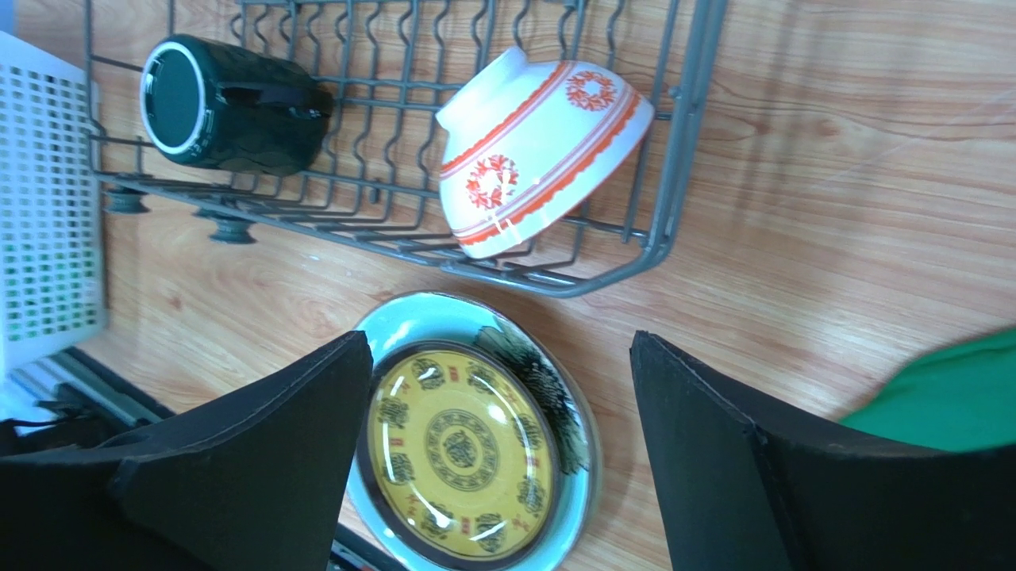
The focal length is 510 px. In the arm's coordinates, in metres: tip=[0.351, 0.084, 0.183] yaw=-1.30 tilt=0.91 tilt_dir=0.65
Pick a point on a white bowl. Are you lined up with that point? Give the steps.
White bowl: pixel (544, 121)
Going straight down, the gripper lands at: (625, 297)
Gap right in the image ≈ -0.009 m
Gap up in the image ≈ 0.079 m
Image right, in the arm's axes = (cos(yaw), sin(yaw)) = (cos(-1.30), sin(-1.30)) = (0.267, -0.964)
Image up, in the arm's axes = (-sin(yaw), cos(yaw)) = (0.964, 0.267)
Move = gap right · image right + gap up · image up = -0.009 · (0.267, -0.964) + 0.079 · (0.964, 0.267) = (0.074, 0.030) m
New position = tip + move = (0.351, 0.084) + (0.074, 0.030) = (0.425, 0.114) m
Length of the move = √(0.074² + 0.030²) = 0.080 m
Lined up (within 0.02 m)? 0.080 ≥ 0.02, so no
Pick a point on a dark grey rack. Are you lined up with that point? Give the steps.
Dark grey rack: pixel (351, 205)
Going straight down, the gripper lands at: (625, 297)
Gap right in the image ≈ -0.208 m
Gap up in the image ≈ 0.065 m
Image right, in the arm's axes = (cos(yaw), sin(yaw)) = (cos(-1.30), sin(-1.30)) = (0.267, -0.964)
Image up, in the arm's axes = (-sin(yaw), cos(yaw)) = (0.964, 0.267)
Move = gap right · image right + gap up · image up = -0.208 · (0.267, -0.964) + 0.065 · (0.964, 0.267) = (0.007, 0.218) m
New position = tip + move = (0.351, 0.084) + (0.007, 0.218) = (0.358, 0.302) m
Length of the move = √(0.007² + 0.218²) = 0.218 m
Lined up (within 0.02 m)? 0.218 ≥ 0.02, so no
